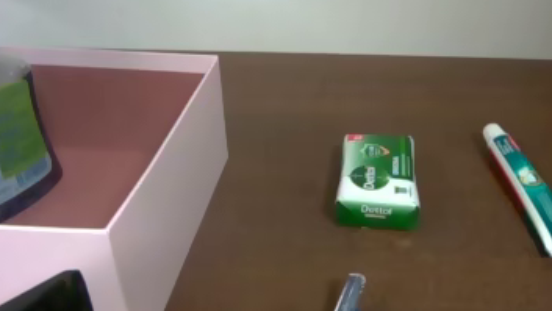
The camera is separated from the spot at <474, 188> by 38.8 centimeters.
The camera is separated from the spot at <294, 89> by 53.9 centimeters.
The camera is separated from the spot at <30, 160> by 38.0 centimeters.
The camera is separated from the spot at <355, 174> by 36.4 centimeters.
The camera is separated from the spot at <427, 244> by 34.1 centimeters.
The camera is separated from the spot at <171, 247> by 30.9 centimeters.
